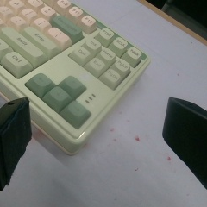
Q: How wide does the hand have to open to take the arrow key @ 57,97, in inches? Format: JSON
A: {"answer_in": 0.7}
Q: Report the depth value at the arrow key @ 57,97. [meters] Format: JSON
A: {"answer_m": 0.147}
